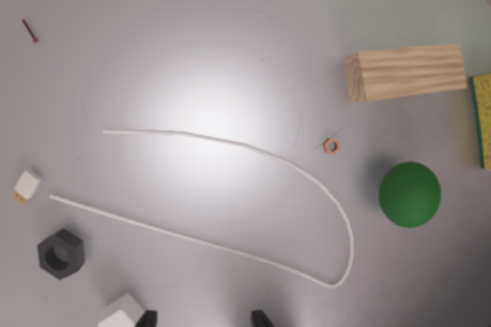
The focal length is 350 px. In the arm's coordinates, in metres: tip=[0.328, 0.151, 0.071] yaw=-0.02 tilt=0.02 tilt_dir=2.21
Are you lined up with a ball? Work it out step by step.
Ball: pixel (410, 195)
Where the gripper would land: (206, 216)
Gap right in the image ≈ 0.158 m
Gap up in the image ≈ 0.030 m
Image right, in the arm's axes = (cos(yaw), sin(yaw)) = (cos(-0.02), sin(-0.02)) = (1.000, -0.020)
Image up, in the arm's axes = (-sin(yaw), cos(yaw)) = (0.020, 1.000)
Move = gap right × image right + gap up × image up = 0.158 × (1.000, -0.020) + 0.030 × (0.020, 1.000) = (0.159, 0.027) m
Target = tip + move = (0.328, 0.151) + (0.159, 0.027) = (0.487, 0.178) m
Distance to move = √(0.159² + 0.027²) = 0.161 m
Lined up (within 0.02 m)? 0.161 ≥ 0.02, so no
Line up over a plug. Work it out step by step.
Plug: pixel (26, 186)
Where the gripper would land: (206, 216)
Gap right in the image ≈ -0.161 m
Gap up in the image ≈ 0.027 m
Image right, in the arm's axes = (cos(yaw), sin(yaw)) = (cos(-0.02), sin(-0.02)) = (1.000, -0.020)
Image up, in the arm's axes = (-sin(yaw), cos(yaw)) = (0.020, 1.000)
Move = gap right × image right + gap up × image up = -0.161 × (1.000, -0.020) + 0.027 × (0.020, 1.000) = (-0.160, 0.030) m
Target = tip + move = (0.328, 0.151) + (-0.160, 0.030) = (0.168, 0.181) m
Distance to move = √((-0.160)² + 0.030²) = 0.163 m
Lined up before the move (within 0.02 m)? 0.163 ≥ 0.02, so no
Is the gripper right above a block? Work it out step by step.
Block: pixel (120, 317)
Where the gripper would land: (206, 216)
Gap right in the image ≈ -0.074 m
Gap up in the image ≈ -0.086 m
Image right, in the arm's axes = (cos(yaw), sin(yaw)) = (cos(-0.02), sin(-0.02)) = (1.000, -0.020)
Image up, in the arm's axes = (-sin(yaw), cos(yaw)) = (0.020, 1.000)
Move = gap right × image right + gap up × image up = -0.074 × (1.000, -0.020) + (-0.086) × (0.020, 1.000) = (-0.076, -0.085) m
Target = tip + move = (0.328, 0.151) + (-0.076, -0.085) = (0.252, 0.066) m
Distance to move = √((-0.076)² + (-0.085)²) = 0.114 m
Lined up (within 0.02 m)? 0.114 ≥ 0.02, so no
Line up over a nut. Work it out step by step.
Nut: pixel (326, 145)
Where the gripper would land: (206, 216)
Gap right in the image ≈ 0.100 m
Gap up in the image ≈ 0.063 m
Image right, in the arm's axes = (cos(yaw), sin(yaw)) = (cos(-0.02), sin(-0.02)) = (1.000, -0.020)
Image up, in the arm's axes = (-sin(yaw), cos(yaw)) = (0.020, 1.000)
Move = gap right × image right + gap up × image up = 0.100 × (1.000, -0.020) + 0.063 × (0.020, 1.000) = (0.101, 0.061) m
Target = tip + move = (0.328, 0.151) + (0.101, 0.061) = (0.429, 0.212) m
Distance to move = √(0.101² + 0.061²) = 0.118 m
Lined up before the move (within 0.02 m)? 0.118 ≥ 0.02, so no
